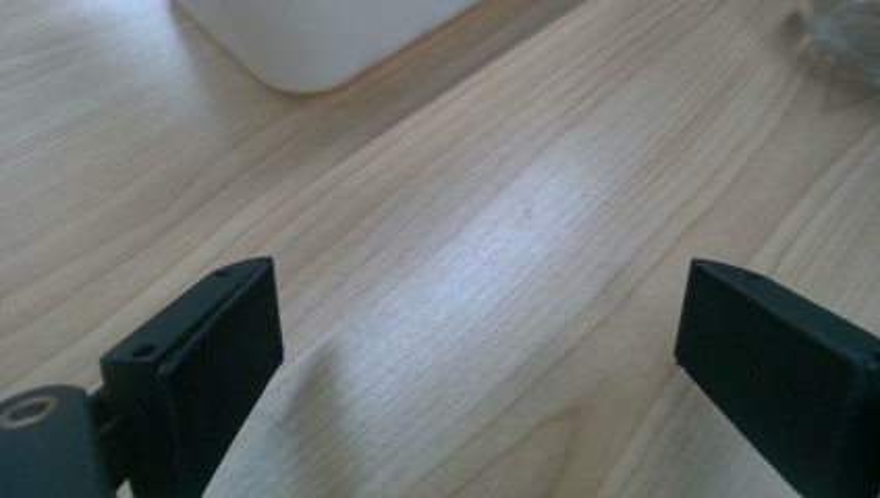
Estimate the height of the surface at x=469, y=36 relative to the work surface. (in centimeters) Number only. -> 0.0
